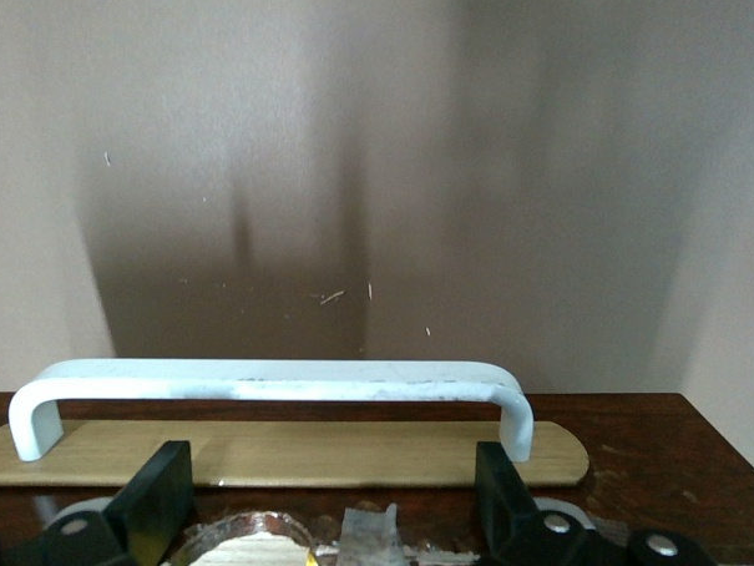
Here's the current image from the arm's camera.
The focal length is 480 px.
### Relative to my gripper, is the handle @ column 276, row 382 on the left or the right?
Left

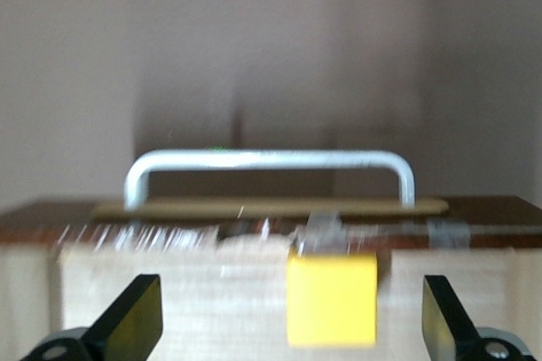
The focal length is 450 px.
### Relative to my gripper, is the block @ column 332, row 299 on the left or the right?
Right

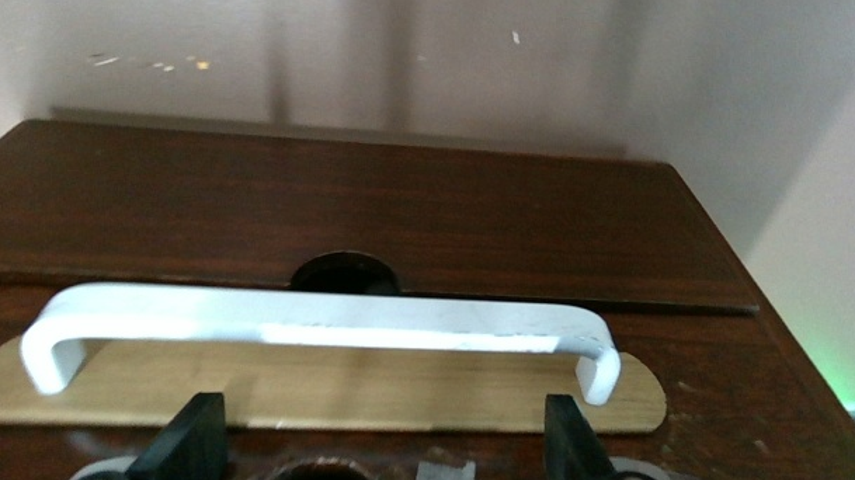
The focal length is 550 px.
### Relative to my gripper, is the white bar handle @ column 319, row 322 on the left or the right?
Left

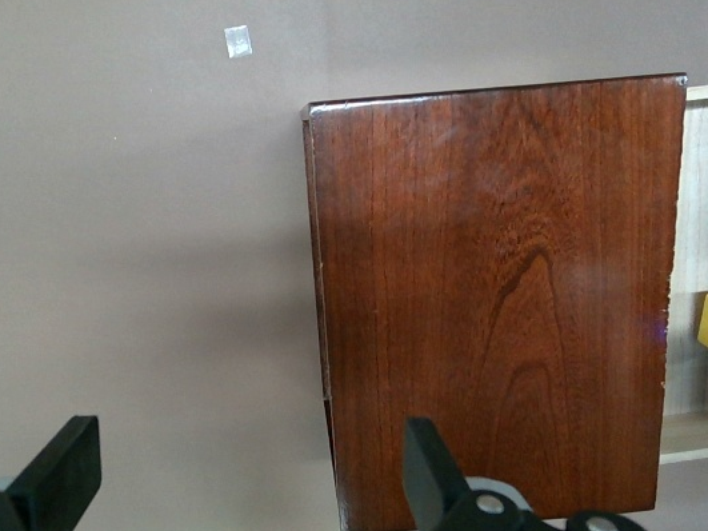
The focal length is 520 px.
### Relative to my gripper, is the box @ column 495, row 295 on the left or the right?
Right

